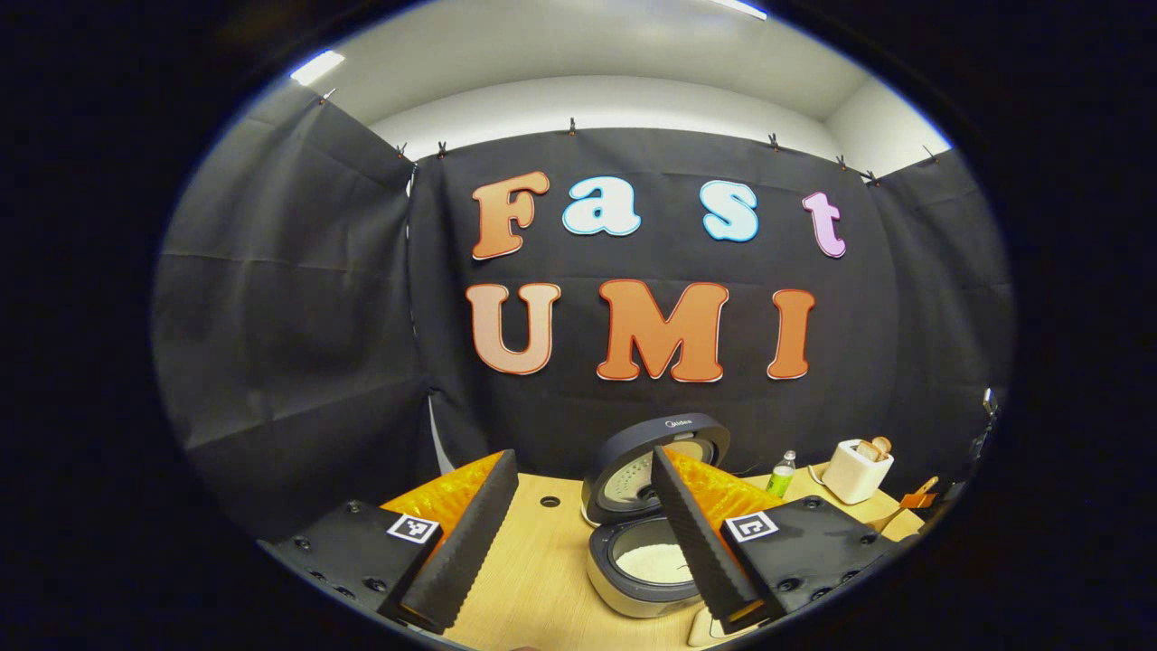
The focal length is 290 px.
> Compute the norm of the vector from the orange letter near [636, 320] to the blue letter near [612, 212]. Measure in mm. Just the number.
381
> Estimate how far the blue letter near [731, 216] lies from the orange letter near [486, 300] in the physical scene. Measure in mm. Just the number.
847
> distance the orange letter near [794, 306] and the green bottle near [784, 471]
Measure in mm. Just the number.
554
